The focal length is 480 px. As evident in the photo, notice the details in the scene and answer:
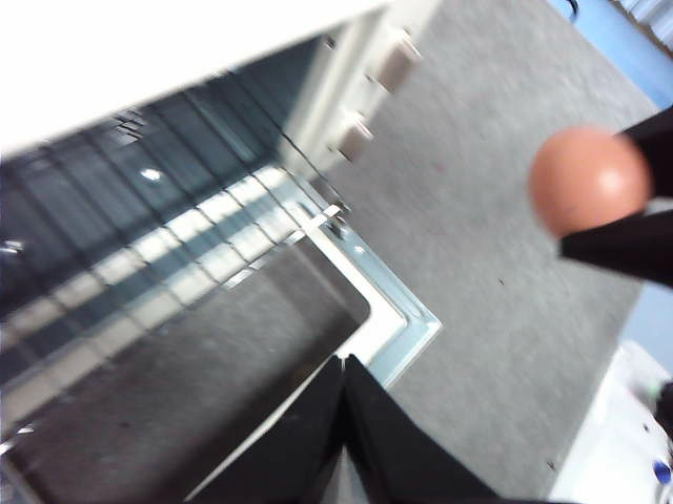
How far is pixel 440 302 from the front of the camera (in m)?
0.432

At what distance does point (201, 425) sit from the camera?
312 millimetres

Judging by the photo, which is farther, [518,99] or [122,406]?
[518,99]

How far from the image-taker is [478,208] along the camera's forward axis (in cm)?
50.6

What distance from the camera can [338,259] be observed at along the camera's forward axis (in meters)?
0.368

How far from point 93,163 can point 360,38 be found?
21.6 centimetres

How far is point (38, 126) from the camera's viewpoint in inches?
5.70

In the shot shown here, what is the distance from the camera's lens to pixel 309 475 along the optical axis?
0.077 m

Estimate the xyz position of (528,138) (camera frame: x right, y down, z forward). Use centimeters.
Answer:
(22.9, -14.3, 59.7)

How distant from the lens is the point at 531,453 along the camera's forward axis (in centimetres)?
39.6

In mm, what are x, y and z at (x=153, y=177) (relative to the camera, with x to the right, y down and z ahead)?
(-143, -56, 358)

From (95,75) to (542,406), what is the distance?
0.415 m

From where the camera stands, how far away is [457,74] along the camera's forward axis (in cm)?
60.0

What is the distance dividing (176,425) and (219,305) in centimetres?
8.7

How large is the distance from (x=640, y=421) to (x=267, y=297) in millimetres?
371

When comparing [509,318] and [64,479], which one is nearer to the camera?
[64,479]

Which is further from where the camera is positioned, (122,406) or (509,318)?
(509,318)
